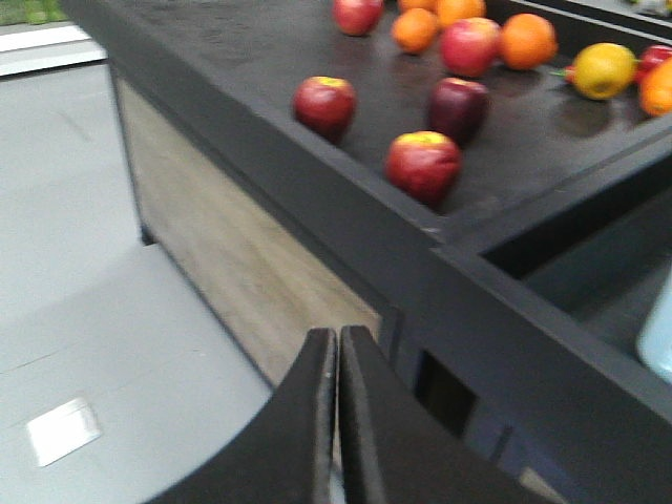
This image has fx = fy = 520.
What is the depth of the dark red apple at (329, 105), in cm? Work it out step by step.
Physical span ≈ 7.8 cm
Edge pixels: (298, 86), (351, 119)
Span in pixels = √((351 − 298)² + (119 − 86)²) = 62 px
Depth = focal length × physical span ÷ span in pixels = 520 × 7.8 ÷ 62 = 65.4 cm
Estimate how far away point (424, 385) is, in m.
0.47
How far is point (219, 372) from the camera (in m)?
1.21
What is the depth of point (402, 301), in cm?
43.3
